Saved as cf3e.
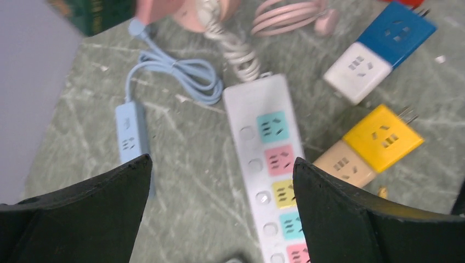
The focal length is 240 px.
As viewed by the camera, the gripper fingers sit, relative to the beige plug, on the left.
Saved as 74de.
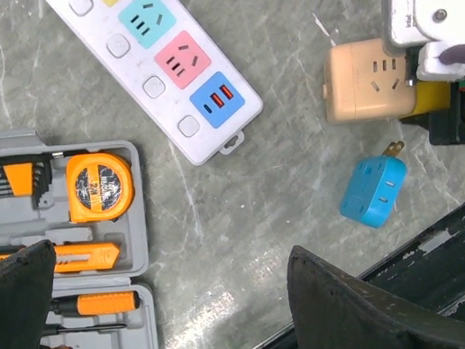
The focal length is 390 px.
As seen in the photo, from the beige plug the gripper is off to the left.
